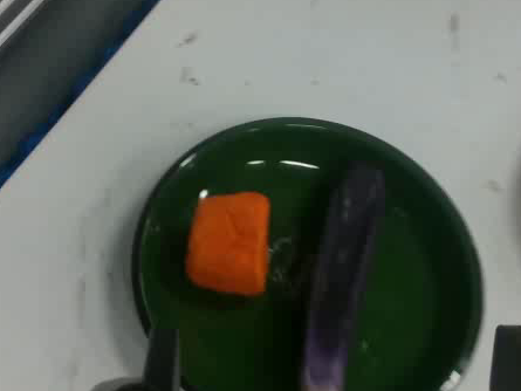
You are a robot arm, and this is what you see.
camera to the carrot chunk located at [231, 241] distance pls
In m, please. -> Along the camera's viewing axis, the carrot chunk located at [231, 241] is 0.430 metres out.
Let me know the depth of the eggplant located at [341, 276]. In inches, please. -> Along the camera's viewing axis, the eggplant located at [341, 276] is 17.3 inches out.
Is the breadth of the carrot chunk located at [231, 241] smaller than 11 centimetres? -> yes
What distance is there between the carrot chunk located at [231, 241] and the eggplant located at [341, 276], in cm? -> The distance of the carrot chunk located at [231, 241] from the eggplant located at [341, 276] is about 7.2 centimetres.
